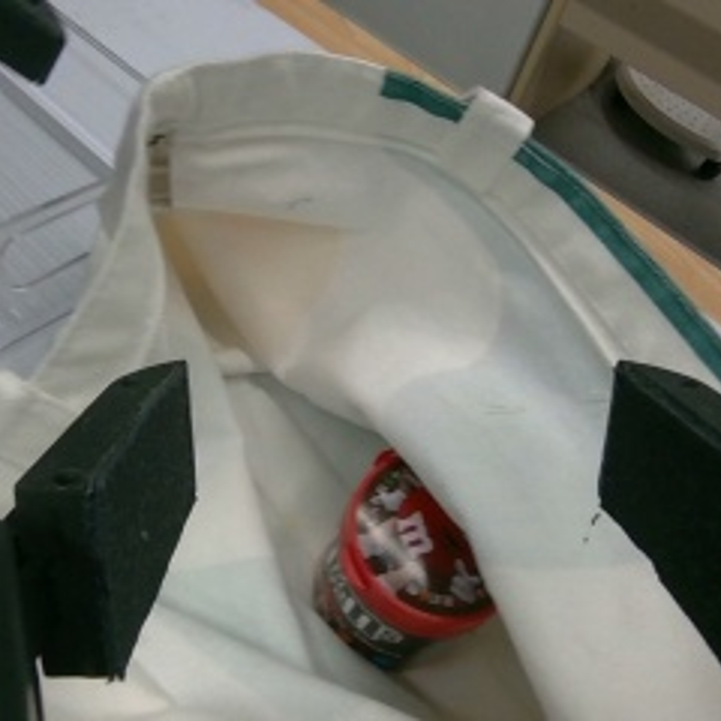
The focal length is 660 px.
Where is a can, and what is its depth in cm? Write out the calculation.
Pixel: (401, 593)
Opposite edges: (343, 516), (445, 638)
Apparent size = √((445 - 343)² + (638 - 516)²) = 159 px
True size ≈ 5.2 cm
Distance from the camera = focal length · true size / apparent size = 660 · 5.2 / 159 = 21.6 cm
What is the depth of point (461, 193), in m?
0.256
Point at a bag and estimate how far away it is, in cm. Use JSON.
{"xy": [395, 286], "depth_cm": 28.7}
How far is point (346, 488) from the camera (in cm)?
30.9
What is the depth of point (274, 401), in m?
0.327
